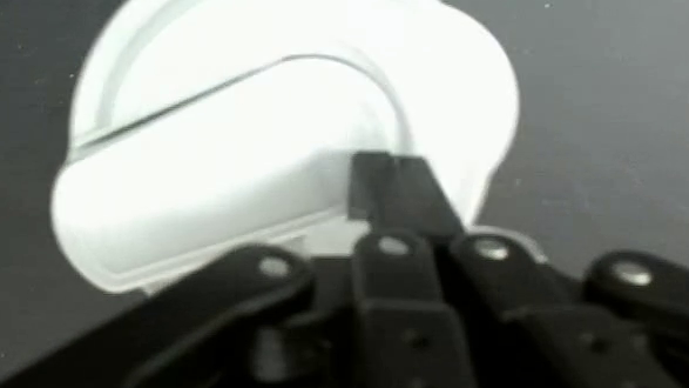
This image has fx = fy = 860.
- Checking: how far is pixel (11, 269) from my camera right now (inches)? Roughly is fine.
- Somewhere near 18 in.
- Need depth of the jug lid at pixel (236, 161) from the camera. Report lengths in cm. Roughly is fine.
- About 18 cm.
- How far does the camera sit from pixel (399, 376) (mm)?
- I'd say 95 mm.
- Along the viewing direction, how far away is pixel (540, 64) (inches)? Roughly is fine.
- I'd estimate 16 in.
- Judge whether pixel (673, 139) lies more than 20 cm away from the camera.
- Yes
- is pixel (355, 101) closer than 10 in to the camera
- Yes
